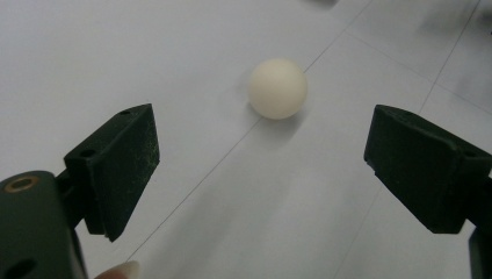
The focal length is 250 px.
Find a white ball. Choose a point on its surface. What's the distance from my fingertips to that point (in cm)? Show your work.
Where the fingertips would meet: at (256, 128), depth: about 10.8 cm
White ball: at (279, 80), depth: about 15.2 cm
Ahead = object depth - fingertip depth = 15.2 - 10.8 = 4.4 cm
Right of the fingertips: about 1.5 cm
Down from the fingertips: about -3.1 cm
Straight-line distance = sqrt(ahead^2 + right^2 + down^2) = sqrt(4.4^2 + 1.5^2 + (-3.1)^2) = 5.6 cm
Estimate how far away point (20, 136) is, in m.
0.16
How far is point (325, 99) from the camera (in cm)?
19.6
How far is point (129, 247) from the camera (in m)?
0.13
